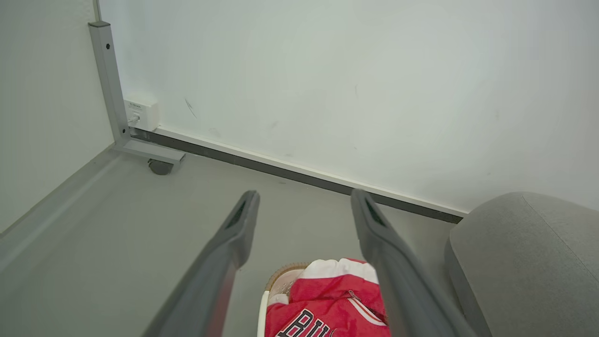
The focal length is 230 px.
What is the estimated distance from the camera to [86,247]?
0.488 m

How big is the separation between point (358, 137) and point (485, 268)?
475 mm

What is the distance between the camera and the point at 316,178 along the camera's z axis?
837 millimetres

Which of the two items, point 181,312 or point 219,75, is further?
point 219,75

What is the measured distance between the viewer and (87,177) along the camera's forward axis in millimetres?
604

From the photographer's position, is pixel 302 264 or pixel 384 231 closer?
pixel 384 231

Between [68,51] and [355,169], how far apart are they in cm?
79.4

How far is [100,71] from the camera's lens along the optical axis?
515 mm

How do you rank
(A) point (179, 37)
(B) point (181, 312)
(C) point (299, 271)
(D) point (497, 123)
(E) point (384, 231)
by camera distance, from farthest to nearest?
(D) point (497, 123) → (A) point (179, 37) → (C) point (299, 271) → (E) point (384, 231) → (B) point (181, 312)

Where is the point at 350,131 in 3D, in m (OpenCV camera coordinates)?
(0.163, -0.149, 0.721)

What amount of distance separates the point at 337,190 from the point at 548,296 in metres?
0.593

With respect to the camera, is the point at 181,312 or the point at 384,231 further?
the point at 384,231

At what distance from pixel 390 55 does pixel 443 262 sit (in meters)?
0.660

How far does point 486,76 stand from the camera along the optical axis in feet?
1.926

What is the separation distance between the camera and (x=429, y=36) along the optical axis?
1.801ft

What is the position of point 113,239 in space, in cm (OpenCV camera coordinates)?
(-43.1, 14.1, 51.8)

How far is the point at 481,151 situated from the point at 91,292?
1084 millimetres

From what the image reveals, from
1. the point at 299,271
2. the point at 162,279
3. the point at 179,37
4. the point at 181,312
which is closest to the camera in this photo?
the point at 181,312

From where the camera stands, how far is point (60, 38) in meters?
0.403

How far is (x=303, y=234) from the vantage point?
67.9cm

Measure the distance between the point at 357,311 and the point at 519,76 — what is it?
725 millimetres

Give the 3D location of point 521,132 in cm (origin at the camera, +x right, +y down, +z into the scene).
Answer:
(67.7, -14.1, 66.7)

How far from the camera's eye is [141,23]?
0.582 meters
